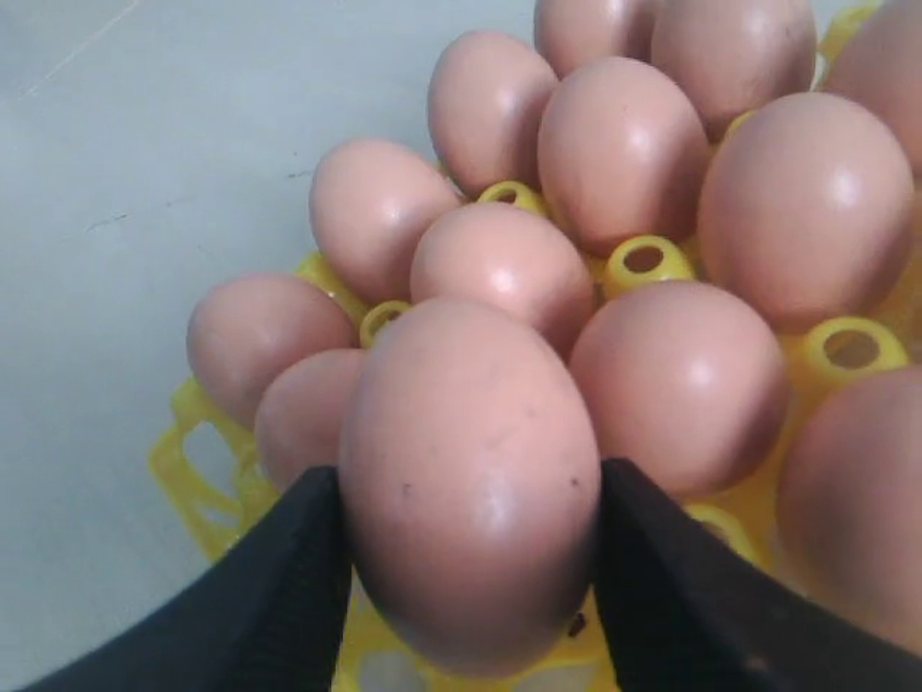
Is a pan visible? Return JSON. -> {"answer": false}
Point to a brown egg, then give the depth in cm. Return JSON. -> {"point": [470, 483], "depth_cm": 9}
